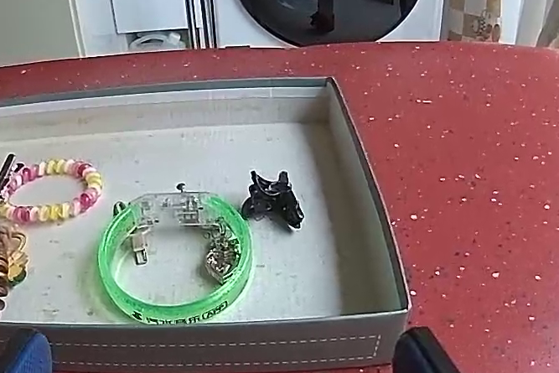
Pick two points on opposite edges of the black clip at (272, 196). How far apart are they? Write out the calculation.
Physical size ≈ 2.9 cm
Endpoints: (248, 190), (299, 203)
Size in the image = sqrt((299 - 248)^2 + (203 - 190)^2) = 53 px
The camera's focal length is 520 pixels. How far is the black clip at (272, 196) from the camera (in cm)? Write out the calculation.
Depth = focal length * physical size / size in the image = 520 * 2.9 / 53 = 28.5 cm
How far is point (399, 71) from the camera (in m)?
0.432
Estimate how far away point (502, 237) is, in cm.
26.0
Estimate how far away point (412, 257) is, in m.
0.255
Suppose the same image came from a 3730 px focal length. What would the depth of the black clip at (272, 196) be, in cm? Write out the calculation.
Depth = focal length * physical size / size in the image = 3730 * 2.9 / 53 = 204.1 cm
